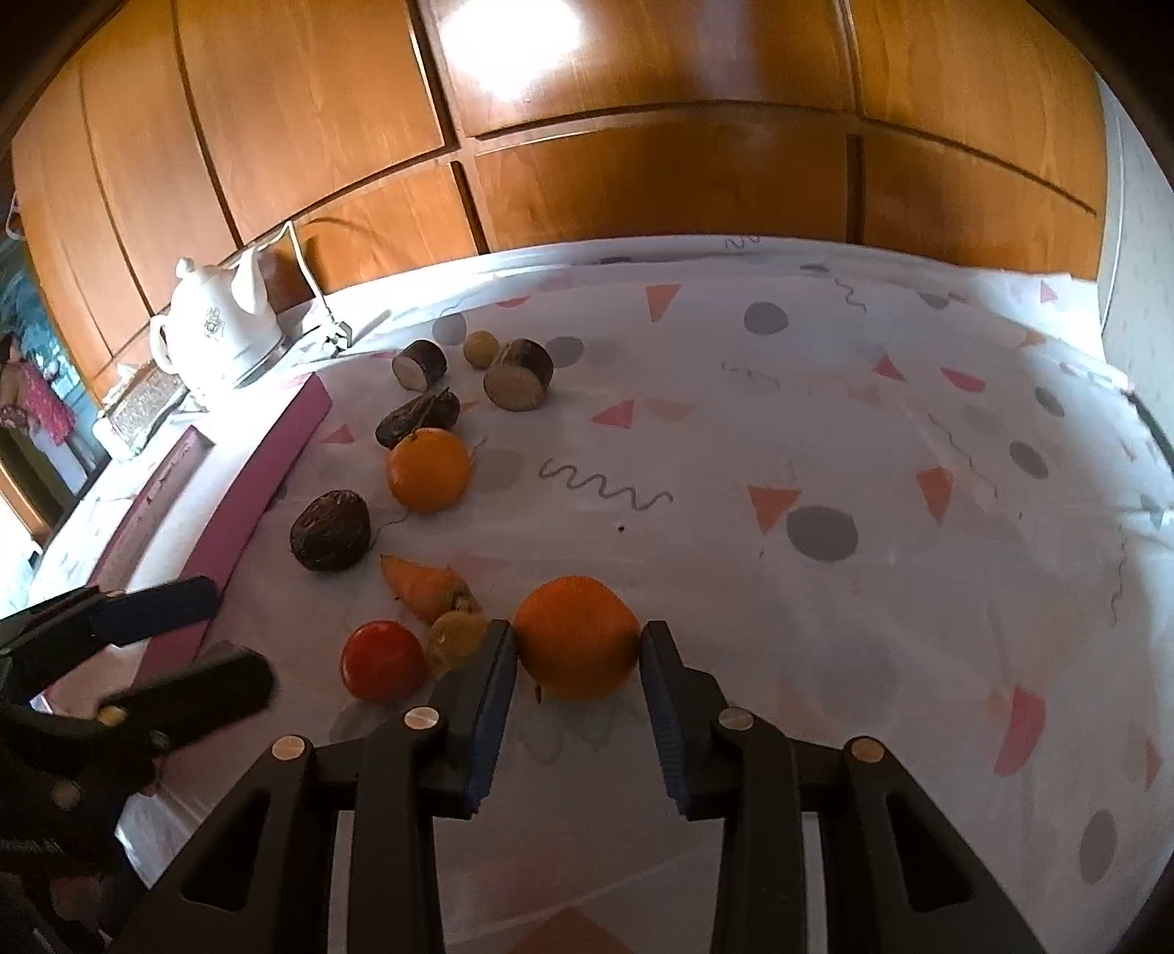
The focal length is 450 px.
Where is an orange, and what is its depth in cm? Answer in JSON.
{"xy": [577, 624], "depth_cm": 11.6}
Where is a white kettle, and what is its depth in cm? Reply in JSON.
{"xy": [217, 331], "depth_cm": 36.3}
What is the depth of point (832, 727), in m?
0.111
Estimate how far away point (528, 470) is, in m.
0.218
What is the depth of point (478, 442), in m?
0.240
